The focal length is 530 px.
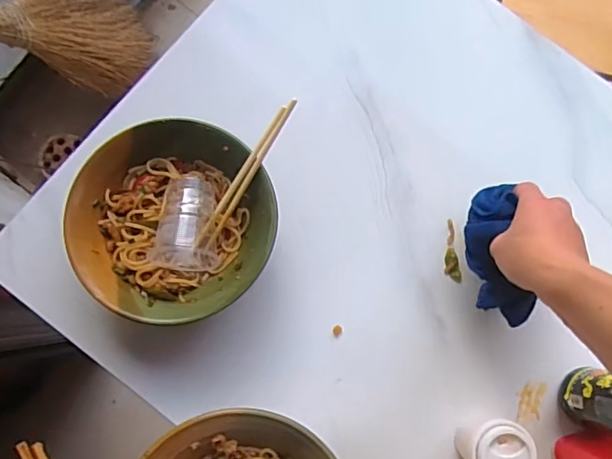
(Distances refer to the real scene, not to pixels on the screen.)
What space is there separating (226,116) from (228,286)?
22.2 centimetres

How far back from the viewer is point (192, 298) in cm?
50.6

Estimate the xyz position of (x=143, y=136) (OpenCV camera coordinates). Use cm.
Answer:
(-15.8, -9.1, 51.8)

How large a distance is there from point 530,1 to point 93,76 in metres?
0.848

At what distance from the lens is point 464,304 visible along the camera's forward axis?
55.4cm

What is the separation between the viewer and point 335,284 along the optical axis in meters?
0.552

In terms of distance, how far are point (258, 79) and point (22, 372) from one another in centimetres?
89.8

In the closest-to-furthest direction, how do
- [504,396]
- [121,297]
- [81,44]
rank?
1. [121,297]
2. [504,396]
3. [81,44]

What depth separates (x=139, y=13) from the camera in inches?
50.46

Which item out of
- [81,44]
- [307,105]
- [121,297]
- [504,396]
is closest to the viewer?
[121,297]

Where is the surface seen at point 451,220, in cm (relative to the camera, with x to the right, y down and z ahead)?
(15.9, -1.0, 57.1)

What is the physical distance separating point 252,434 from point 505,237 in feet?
0.904

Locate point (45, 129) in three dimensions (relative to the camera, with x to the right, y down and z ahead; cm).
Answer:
(-60.3, -23.2, 124.0)

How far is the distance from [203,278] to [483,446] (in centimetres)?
30.2

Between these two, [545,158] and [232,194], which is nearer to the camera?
[232,194]

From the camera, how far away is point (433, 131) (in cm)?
58.6

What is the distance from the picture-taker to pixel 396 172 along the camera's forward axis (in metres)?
0.578

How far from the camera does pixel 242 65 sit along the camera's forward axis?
24.19 inches

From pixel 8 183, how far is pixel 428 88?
0.847 meters

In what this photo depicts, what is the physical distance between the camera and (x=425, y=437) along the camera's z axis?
0.531 m

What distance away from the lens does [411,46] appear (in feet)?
1.983

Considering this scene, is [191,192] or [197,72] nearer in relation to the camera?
[191,192]
